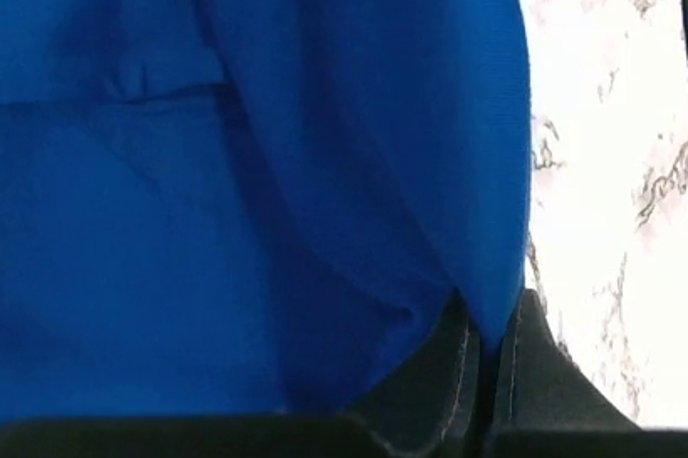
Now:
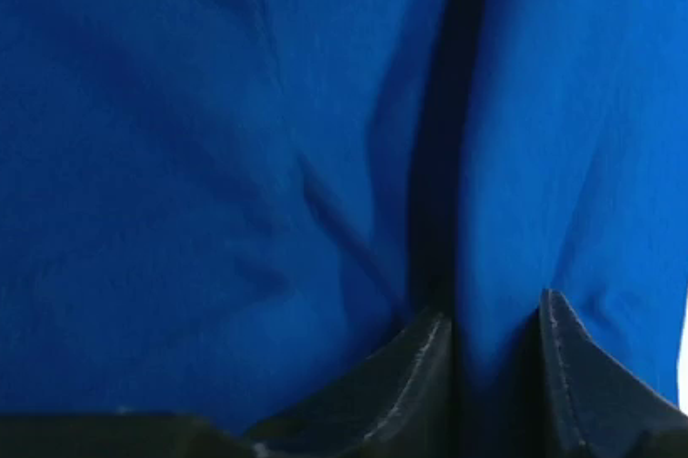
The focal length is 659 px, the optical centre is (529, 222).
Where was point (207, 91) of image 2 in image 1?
out of view
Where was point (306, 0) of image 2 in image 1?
out of view
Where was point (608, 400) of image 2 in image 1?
on the gripper
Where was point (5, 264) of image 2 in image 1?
out of view
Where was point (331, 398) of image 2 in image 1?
on the gripper
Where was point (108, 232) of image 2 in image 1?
out of view
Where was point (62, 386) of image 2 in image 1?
out of view
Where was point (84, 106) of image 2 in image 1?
out of view
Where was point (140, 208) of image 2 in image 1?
out of view
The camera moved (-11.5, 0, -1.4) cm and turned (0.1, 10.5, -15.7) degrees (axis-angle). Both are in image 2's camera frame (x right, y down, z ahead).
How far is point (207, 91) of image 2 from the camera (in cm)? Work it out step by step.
In image 1: out of view, so can't triangulate
Depth ~ 11.2 cm
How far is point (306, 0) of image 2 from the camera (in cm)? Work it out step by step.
In image 1: out of view, so can't triangulate
Depth ~ 11.9 cm
